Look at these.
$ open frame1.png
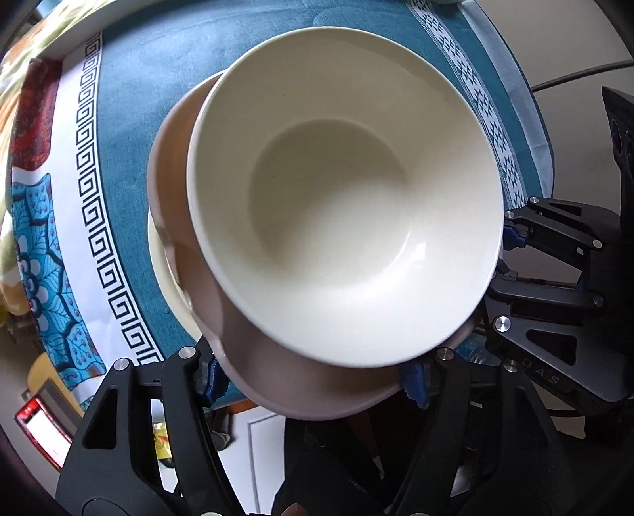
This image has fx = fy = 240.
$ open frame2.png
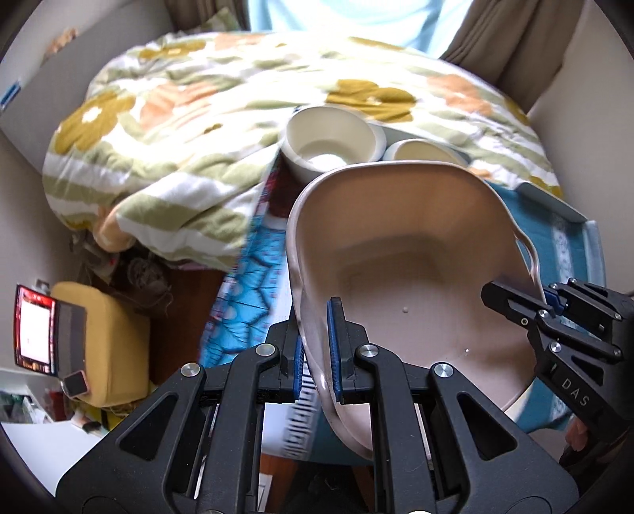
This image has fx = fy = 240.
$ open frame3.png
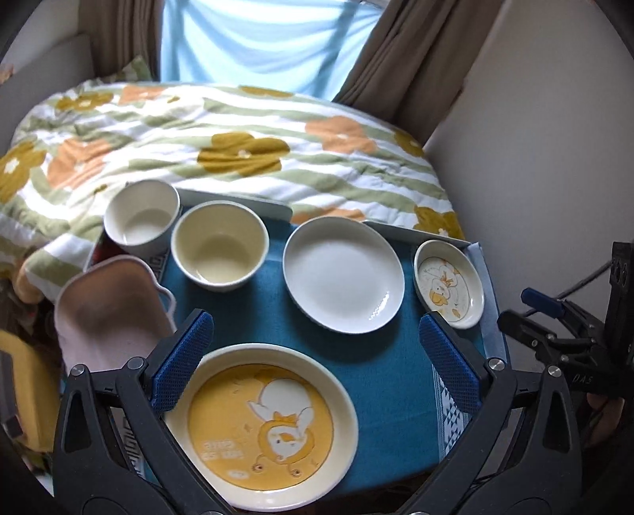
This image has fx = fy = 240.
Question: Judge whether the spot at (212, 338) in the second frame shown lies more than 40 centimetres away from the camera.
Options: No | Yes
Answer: No

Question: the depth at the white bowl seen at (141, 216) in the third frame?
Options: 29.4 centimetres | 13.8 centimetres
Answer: 29.4 centimetres

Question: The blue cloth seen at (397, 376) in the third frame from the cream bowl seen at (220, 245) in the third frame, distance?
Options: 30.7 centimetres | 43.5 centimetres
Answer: 30.7 centimetres

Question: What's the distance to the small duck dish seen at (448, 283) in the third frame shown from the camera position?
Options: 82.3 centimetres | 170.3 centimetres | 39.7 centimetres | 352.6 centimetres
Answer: 39.7 centimetres

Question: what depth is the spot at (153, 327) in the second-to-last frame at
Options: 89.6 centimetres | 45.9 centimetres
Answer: 89.6 centimetres

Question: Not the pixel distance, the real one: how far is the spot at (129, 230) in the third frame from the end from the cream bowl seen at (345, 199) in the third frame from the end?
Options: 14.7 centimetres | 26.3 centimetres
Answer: 14.7 centimetres

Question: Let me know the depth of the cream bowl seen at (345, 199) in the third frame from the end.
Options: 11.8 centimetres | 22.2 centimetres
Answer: 11.8 centimetres

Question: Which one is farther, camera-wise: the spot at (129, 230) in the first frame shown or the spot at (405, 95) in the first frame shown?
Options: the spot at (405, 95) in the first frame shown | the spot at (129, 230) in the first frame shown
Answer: the spot at (129, 230) in the first frame shown

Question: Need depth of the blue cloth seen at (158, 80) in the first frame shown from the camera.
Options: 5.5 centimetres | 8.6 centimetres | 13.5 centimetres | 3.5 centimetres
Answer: 13.5 centimetres

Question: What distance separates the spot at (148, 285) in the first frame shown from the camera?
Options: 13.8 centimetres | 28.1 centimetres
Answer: 13.8 centimetres

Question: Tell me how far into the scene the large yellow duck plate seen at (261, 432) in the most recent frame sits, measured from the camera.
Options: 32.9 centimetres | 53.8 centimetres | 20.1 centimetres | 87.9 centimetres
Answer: 20.1 centimetres

